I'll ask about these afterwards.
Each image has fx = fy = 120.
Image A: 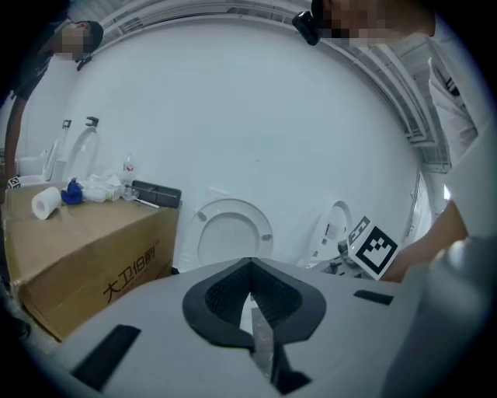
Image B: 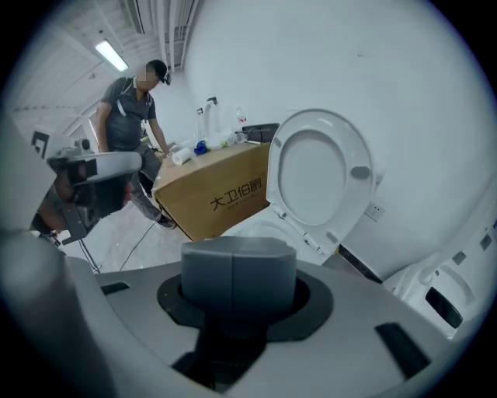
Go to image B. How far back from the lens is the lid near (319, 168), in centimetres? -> 28.6
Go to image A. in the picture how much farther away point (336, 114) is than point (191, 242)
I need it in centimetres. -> 28.7
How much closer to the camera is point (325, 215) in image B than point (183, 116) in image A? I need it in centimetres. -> 29.6
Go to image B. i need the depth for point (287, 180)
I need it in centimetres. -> 41.5
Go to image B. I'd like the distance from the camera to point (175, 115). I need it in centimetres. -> 234.8
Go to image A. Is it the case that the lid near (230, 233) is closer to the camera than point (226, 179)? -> yep
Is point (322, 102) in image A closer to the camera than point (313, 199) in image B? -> nope
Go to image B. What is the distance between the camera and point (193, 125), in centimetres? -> 266.7
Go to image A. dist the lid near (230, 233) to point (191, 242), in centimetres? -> 16.4
